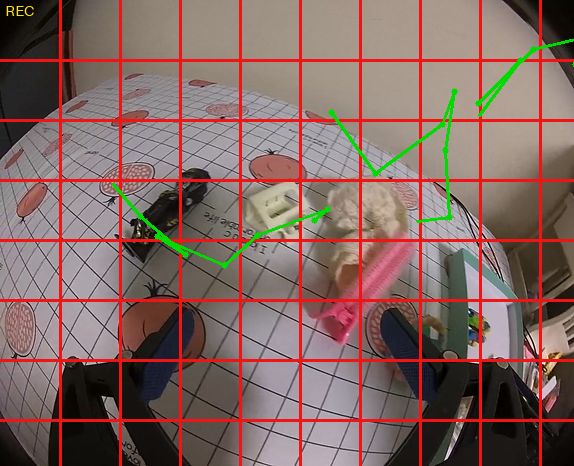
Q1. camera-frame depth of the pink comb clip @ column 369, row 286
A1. 15.8 centimetres

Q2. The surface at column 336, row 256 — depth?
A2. 17.5 centimetres

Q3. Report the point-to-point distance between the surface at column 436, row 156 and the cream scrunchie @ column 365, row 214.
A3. 33.4 centimetres

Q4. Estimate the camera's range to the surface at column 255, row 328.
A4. 15.6 centimetres

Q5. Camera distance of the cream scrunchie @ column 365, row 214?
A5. 20.9 centimetres

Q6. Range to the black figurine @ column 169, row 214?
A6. 15.4 centimetres

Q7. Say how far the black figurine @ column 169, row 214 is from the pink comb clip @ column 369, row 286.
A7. 16.4 centimetres

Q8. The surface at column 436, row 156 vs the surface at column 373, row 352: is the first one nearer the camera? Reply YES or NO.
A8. NO

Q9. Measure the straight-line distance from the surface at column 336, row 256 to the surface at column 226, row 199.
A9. 12.2 centimetres

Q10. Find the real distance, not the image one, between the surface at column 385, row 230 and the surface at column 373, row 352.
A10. 11.5 centimetres

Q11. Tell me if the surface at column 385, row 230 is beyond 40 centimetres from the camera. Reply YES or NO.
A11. NO

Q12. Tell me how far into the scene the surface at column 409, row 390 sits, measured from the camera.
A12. 15.0 centimetres

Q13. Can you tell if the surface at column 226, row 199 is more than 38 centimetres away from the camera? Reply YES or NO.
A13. NO

